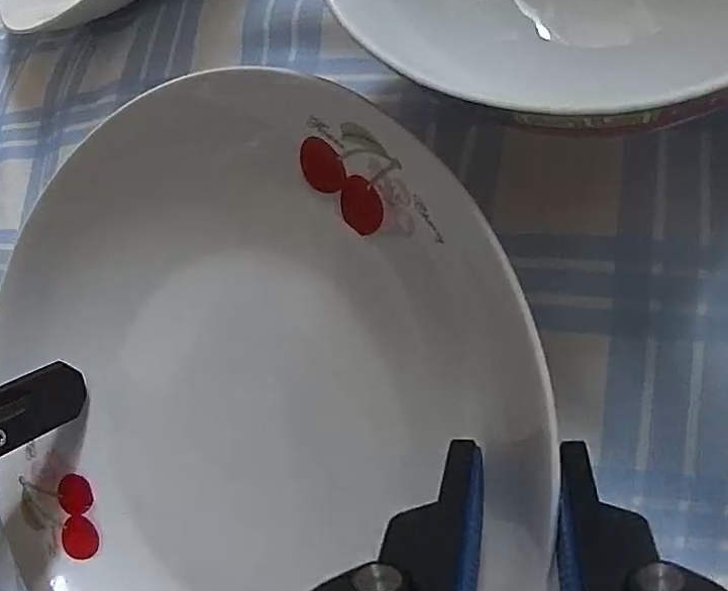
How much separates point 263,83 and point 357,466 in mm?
93

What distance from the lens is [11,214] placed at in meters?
0.226

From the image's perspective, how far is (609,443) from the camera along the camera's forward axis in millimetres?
121

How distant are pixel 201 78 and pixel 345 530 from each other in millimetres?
117

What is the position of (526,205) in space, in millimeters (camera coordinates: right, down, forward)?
(36, -21, 136)

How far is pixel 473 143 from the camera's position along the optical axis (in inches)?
5.73

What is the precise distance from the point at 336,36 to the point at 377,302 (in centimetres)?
7.9

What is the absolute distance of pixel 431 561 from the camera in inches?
3.20

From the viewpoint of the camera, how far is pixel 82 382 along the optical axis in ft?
0.616

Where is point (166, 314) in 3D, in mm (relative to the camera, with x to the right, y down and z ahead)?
(-59, 5, 179)

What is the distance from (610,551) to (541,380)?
0.034 m

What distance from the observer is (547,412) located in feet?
0.335

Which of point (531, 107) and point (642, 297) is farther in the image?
point (642, 297)

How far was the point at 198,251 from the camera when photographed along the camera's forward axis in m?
0.175

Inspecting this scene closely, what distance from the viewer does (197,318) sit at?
0.571ft

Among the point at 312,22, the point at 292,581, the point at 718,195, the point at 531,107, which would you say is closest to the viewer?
the point at 531,107

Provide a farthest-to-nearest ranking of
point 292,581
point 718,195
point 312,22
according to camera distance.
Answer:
point 312,22 → point 292,581 → point 718,195

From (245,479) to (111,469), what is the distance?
5.6cm

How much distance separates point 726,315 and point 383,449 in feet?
0.272

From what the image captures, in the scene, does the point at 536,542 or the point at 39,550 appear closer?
the point at 536,542

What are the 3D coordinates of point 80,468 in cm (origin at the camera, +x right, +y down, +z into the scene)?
(-9.7, 5.5, 18.8)

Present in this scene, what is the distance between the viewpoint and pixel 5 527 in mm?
178
